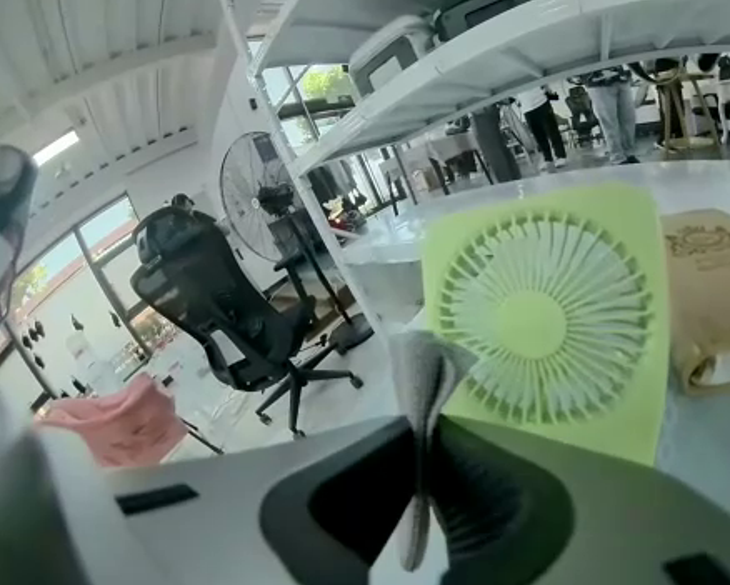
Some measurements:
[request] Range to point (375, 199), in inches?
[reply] roughly 184.9 in
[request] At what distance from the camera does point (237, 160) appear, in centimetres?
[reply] roughly 347.1 cm
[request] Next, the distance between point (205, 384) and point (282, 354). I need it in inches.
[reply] roughly 80.8 in
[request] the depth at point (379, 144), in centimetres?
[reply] roughly 103.4 cm
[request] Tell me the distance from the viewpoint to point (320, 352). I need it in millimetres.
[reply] roughly 1588 mm
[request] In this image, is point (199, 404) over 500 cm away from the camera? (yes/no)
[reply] no
